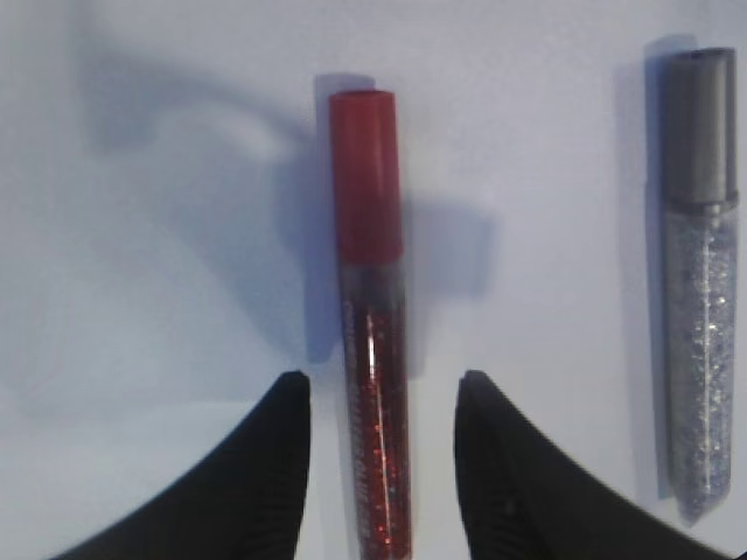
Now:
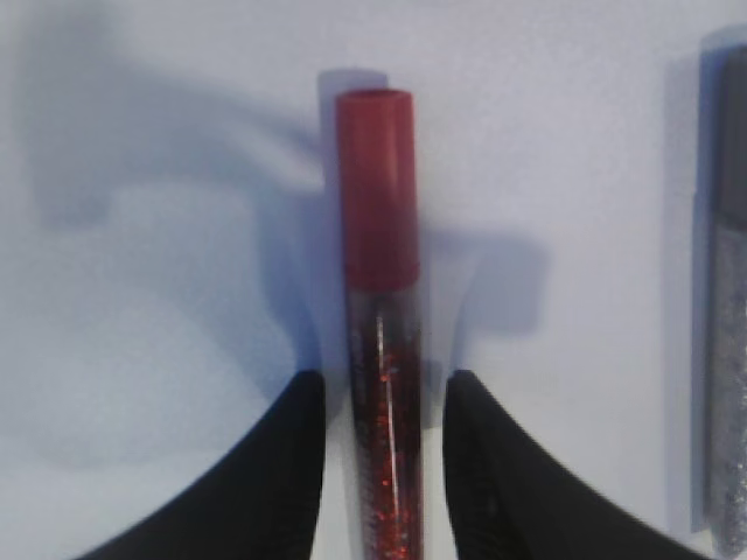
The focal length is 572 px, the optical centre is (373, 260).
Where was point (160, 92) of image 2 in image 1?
[177, 92]
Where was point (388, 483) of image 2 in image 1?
[376, 438]
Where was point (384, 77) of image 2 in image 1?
[372, 79]
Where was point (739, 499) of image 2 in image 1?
[697, 462]
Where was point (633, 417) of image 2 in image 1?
[598, 386]
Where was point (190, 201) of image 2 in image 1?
[202, 187]
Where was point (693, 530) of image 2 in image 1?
[661, 495]
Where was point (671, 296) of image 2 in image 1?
[628, 275]
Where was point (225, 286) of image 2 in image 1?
[232, 263]
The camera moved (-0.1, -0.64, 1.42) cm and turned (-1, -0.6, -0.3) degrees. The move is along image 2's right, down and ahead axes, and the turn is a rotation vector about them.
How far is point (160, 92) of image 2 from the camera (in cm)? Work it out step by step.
In image 1: (177, 92)
Lens distortion: small
With the camera's turn undone = (177, 92) rotated by (1, 0.6, 0.3) degrees = (184, 81)
Shift in x = 184 - 160 = 24 px
Pixels from centre = 184 - 373 = -189 px
Depth = (focal length * move right - pixels from centre * move ahead) / shift = (572 * (-0.1) - (-189) * 1.42) / 24 = (-57.2 - (-268.38)) / 24 = 211.18 / 24 = 8.8 cm
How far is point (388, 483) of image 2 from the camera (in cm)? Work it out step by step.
In image 1: (376, 438)
Lens distortion: small
With the camera's turn undone = (376, 438) rotated by (1, 0.6, 0.3) degrees = (381, 427)
Shift in y = 427 - 483 = -56 px
Pixels from centre = 427 - 260 = 167 px
Depth = (focal length * move down - pixels from centre * move ahead) / shift = (572 * (-0.64) - 167 * 1.42) / (-56) = (-366.08 - 237.14) / (-56) = -603.22 / (-56) = 10.8 cm
